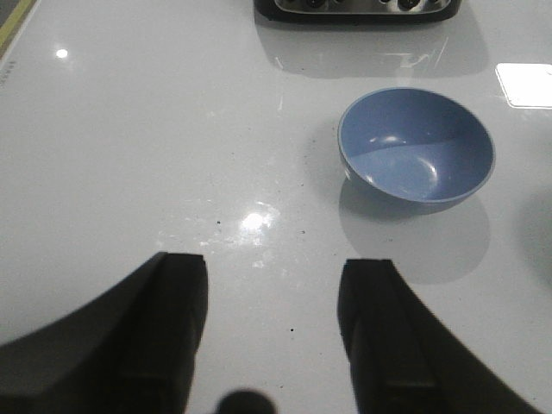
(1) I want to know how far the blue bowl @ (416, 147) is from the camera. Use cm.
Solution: Approximately 43.4 cm.
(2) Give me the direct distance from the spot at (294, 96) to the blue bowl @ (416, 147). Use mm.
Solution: Approximately 148 mm.
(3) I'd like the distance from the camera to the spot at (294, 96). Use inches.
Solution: Approximately 19.2 in.
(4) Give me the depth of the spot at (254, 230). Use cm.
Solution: Approximately 38.5 cm.
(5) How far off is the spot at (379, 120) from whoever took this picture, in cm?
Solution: Approximately 42.9 cm.
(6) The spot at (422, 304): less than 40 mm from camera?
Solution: No.
